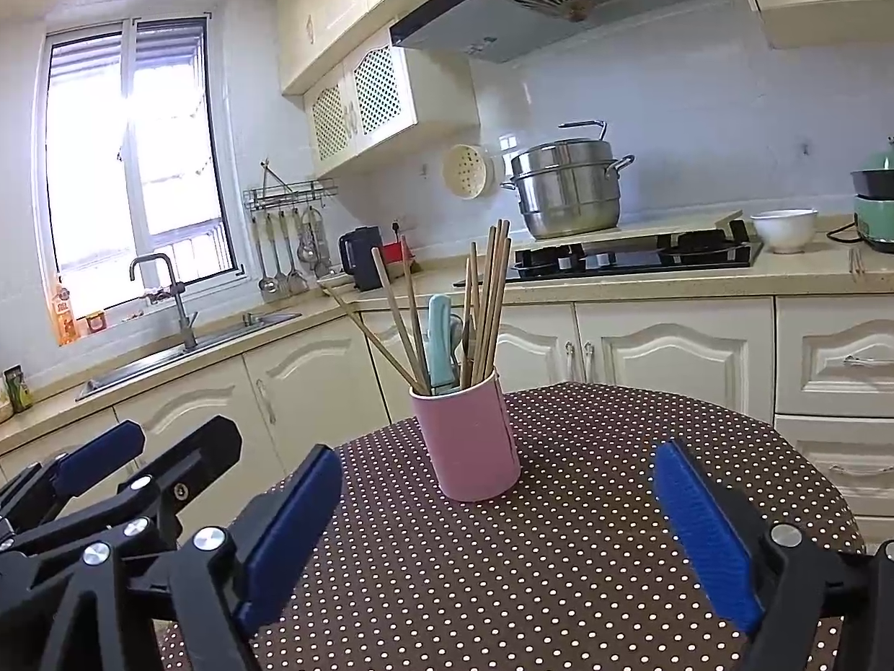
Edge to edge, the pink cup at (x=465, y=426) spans 7.7 centimeters.
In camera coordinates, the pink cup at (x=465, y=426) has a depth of 36.8 centimeters.
